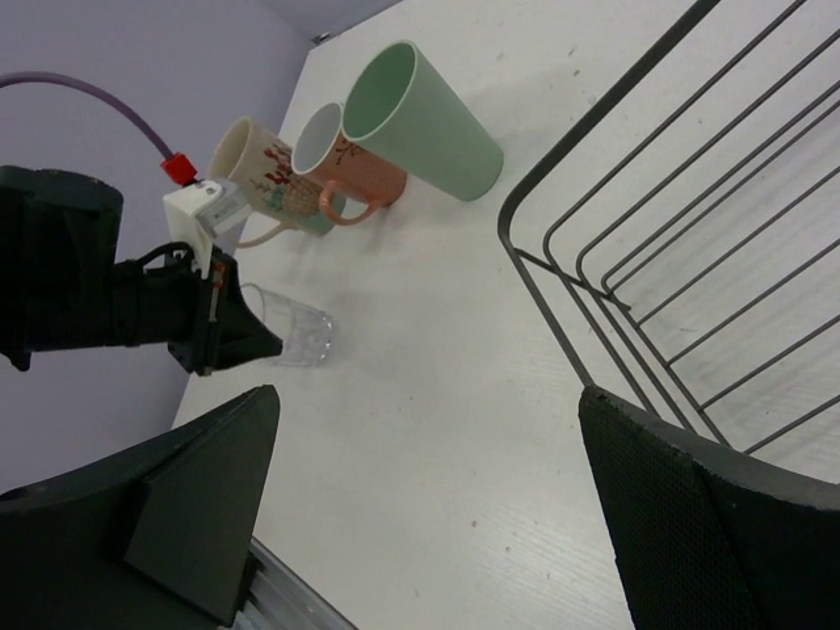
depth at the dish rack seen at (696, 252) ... 32 cm
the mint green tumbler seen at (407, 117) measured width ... 7 cm
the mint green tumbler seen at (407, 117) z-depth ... 38 cm
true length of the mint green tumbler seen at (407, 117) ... 14 cm
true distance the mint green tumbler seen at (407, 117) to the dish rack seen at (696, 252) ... 22 cm
